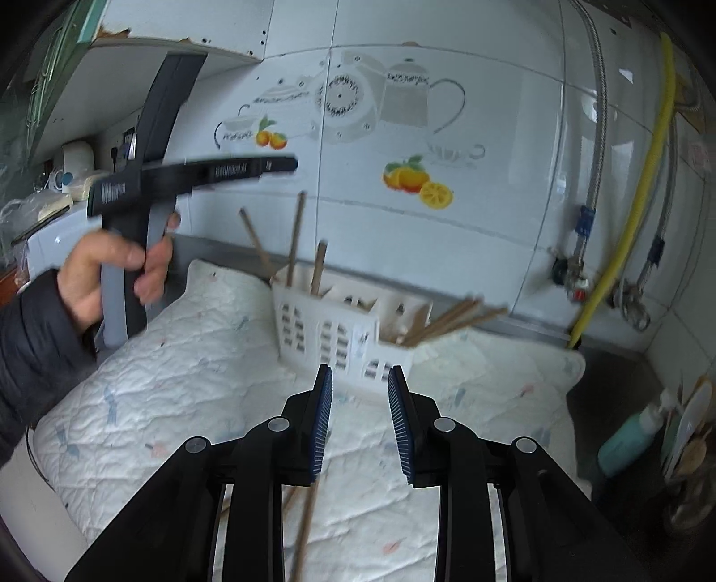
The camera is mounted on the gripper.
Could you tell me how far apart point (536, 384) and point (249, 517) really are? Answer: approx 472 mm
How much distance separates the camera from point (229, 120)? Answer: I'd estimate 376 mm.
Depth reading at point (202, 151)? Answer: The camera is 425 mm from point (202, 151).
What depth does the camera see point (540, 219) at? Answer: Looks like 302 mm.
